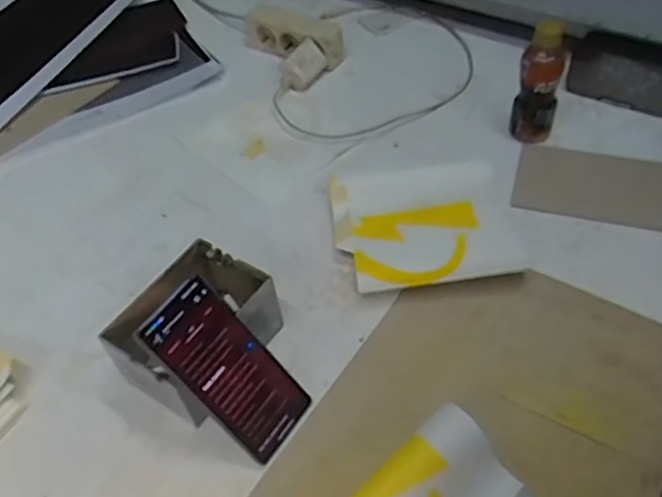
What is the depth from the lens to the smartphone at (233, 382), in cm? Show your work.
Edge pixels: (164, 303), (290, 433)
True size parallel to the image plane ≈ 15.6 cm
Size in the image = √((290 − 164)² + (433 − 303)²) = 181 px
Focal length ≈ 630 px
Distance = focal length × true size ÷ size in the image = 630 × 15.6 ÷ 181 = 54.3 cm
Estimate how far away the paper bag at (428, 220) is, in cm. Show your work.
Edge pixels: (333, 239), (508, 218)
True size parallel to the image plane ≈ 19.3 cm
Size in the image = √((508 − 333)² + (239 − 218)²) = 176 px
Distance = focal length × true size ÷ size in the image = 630 × 19.3 ÷ 176 = 69.1 cm
